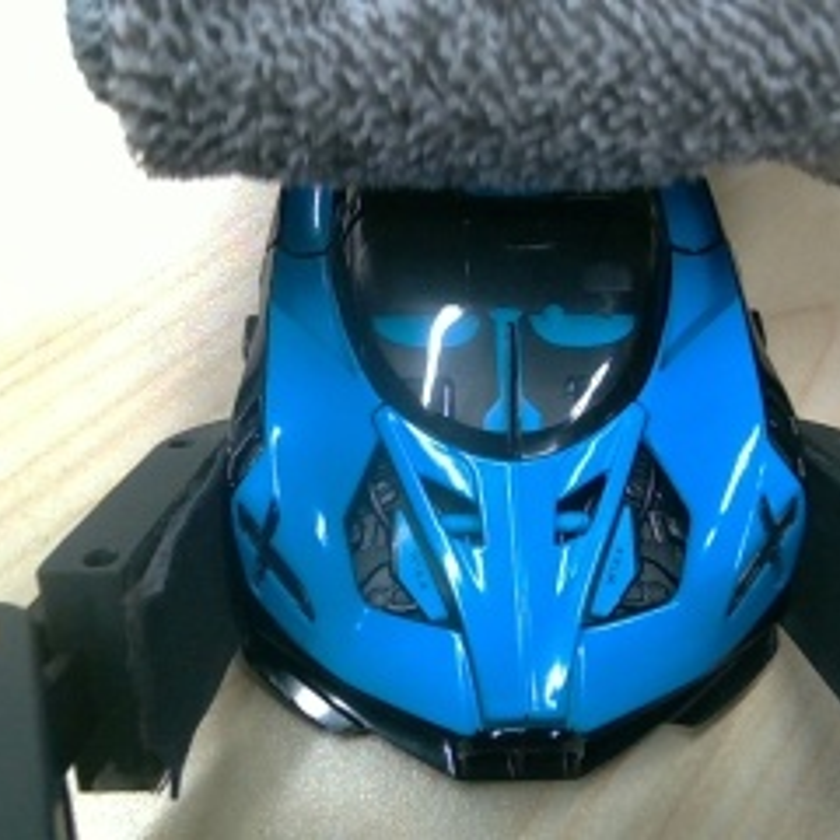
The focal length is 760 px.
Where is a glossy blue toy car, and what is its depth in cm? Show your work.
Position in the image: (519, 502)
Opposite edges: (232, 486), (799, 476)
Apparent span = sqrt((799 - 232)^2 + (486 - 476)^2) = 567 px
True span ≈ 5.8 cm
Distance from the camera = focal length * true span / apparent span = 760 * 5.8 / 567 = 7.8 cm
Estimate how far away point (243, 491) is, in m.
0.08
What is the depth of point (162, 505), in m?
0.07
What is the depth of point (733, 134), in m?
0.08
